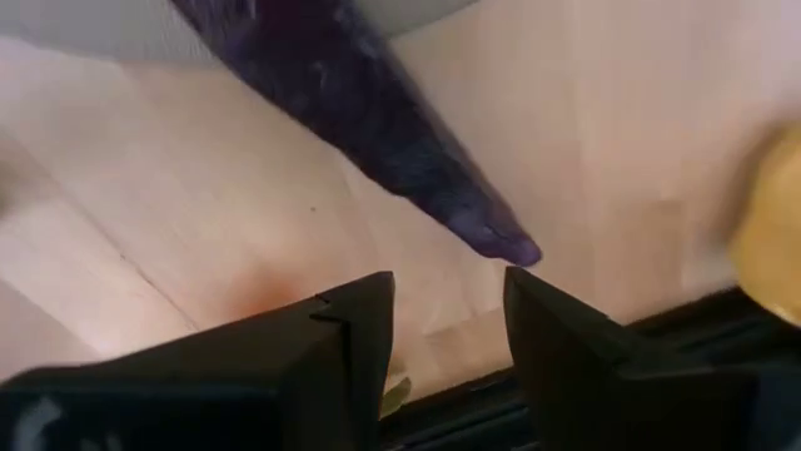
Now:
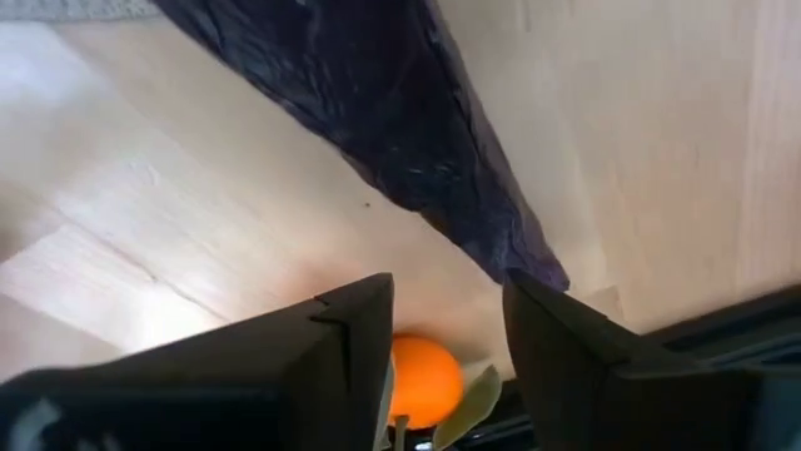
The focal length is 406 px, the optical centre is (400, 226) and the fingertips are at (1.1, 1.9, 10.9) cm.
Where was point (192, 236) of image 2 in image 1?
[167, 222]
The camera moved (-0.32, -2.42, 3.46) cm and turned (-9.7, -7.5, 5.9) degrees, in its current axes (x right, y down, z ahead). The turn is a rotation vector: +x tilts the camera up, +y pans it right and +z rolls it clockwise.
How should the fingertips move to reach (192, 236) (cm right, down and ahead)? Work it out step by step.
Match in image 1: (167, 222)
Lens distortion: small
With the camera's turn undone = (167, 222) rotated by (9.7, 7.5, -5.9) degrees = (228, 175)
Parallax in y = 175 - 236 = -61 px
Pixels from centre = 175 - 226 = -51 px
Depth = (focal length · move down - pixels from centre · move ahead) / parallax = (406 · (-2.42) - (-51) · 3.46) / (-61) = (-982.52 - (-176.46)) / (-61) = -806.06 / (-61) = 13.2 cm
Right of the camera = (x - centre x) · depth / focal length = (192 - 400) · 13.2 / 406 = -6.8 cm
Down from the camera = (y - centre y) · depth / focal length = (236 - 226) · 13.2 / 406 = 0.3 cm
From the fingertips = (right, down, depth) - fingertips = (-6.8, 0.3, 13.2) - (1.1, 1.9, 10.9) = (-7.9, -1.6, 2.3) cm
Between the fingers? no
